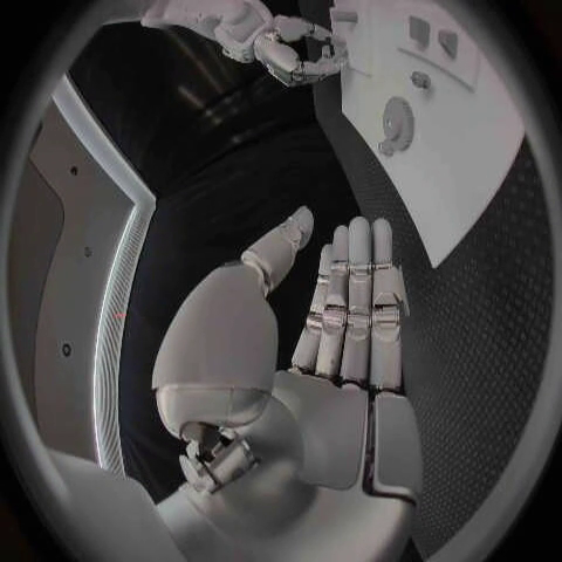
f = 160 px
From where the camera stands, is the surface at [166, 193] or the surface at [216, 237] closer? the surface at [216, 237]
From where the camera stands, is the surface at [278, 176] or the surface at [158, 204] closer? the surface at [278, 176]
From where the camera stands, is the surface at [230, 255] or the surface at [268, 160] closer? the surface at [230, 255]
